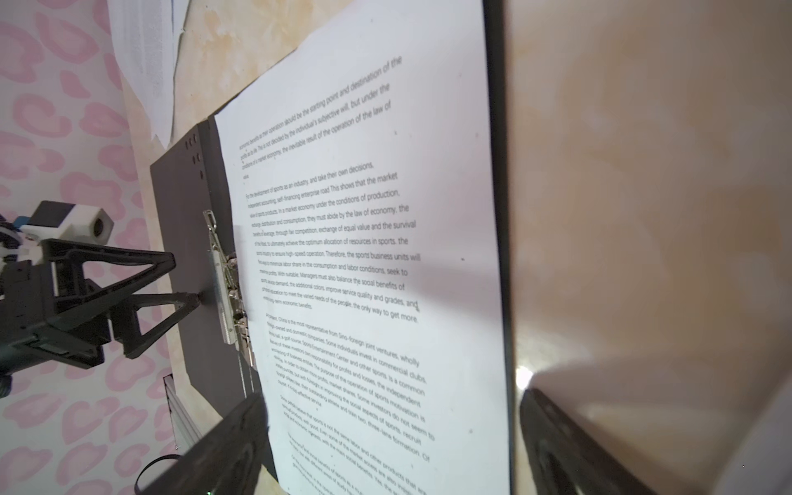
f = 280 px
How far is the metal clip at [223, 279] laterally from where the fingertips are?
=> Left by 13.2 centimeters
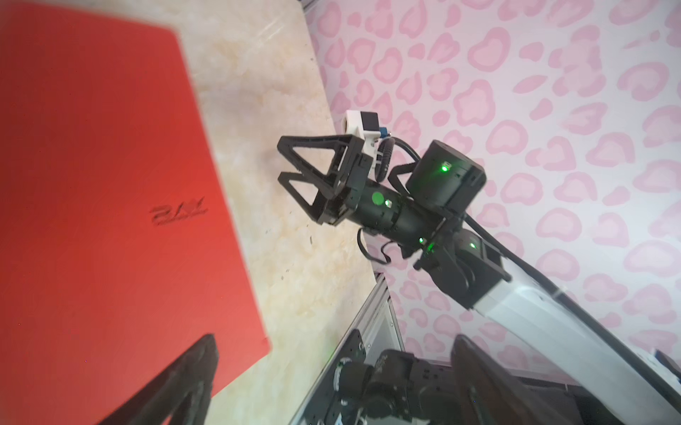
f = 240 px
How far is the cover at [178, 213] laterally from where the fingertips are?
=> Left by 11.3 centimeters
